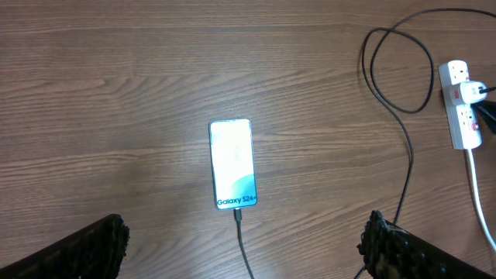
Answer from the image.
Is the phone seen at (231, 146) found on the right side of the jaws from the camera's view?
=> no
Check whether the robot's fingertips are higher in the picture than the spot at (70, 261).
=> yes
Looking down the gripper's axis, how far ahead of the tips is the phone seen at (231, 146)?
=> 33.2 cm
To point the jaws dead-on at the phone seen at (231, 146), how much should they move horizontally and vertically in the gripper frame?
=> 3.1 cm to the left, 13.9 cm down
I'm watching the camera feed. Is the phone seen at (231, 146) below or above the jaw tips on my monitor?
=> above
